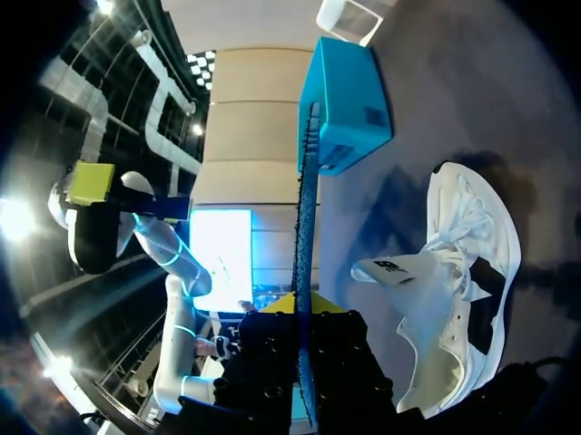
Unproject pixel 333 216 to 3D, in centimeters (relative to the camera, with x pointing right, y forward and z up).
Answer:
(11.4, 71.5, 2.6)

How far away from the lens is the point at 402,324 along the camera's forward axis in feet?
0.48

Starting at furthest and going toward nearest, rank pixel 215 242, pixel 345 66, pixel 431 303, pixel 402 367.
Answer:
1. pixel 215 242
2. pixel 345 66
3. pixel 402 367
4. pixel 431 303

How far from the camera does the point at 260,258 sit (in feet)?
6.38

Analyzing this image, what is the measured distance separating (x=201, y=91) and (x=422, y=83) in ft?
21.20

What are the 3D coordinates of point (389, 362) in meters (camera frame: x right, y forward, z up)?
(0.185, 0.298, -0.298)

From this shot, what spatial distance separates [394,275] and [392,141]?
1.067 ft

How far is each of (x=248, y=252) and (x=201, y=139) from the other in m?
5.10

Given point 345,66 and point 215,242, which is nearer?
point 345,66

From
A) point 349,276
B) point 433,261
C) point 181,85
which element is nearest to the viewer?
point 433,261

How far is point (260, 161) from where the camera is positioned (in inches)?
84.67

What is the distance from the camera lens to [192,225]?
166.9 cm

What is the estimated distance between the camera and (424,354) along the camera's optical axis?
138 millimetres

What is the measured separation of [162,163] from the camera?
411.8 cm

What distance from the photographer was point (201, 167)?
2.00m

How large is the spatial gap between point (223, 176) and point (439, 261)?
7.098 feet

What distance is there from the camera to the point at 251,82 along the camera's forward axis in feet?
6.18

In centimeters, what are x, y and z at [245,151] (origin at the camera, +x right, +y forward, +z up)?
(-69.5, 211.5, 85.7)

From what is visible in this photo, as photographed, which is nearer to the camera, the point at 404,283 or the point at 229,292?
the point at 404,283

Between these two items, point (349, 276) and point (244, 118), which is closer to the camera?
point (349, 276)

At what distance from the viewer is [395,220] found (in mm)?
343

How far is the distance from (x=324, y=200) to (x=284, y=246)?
4.002ft

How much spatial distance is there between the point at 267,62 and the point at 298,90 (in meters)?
0.60
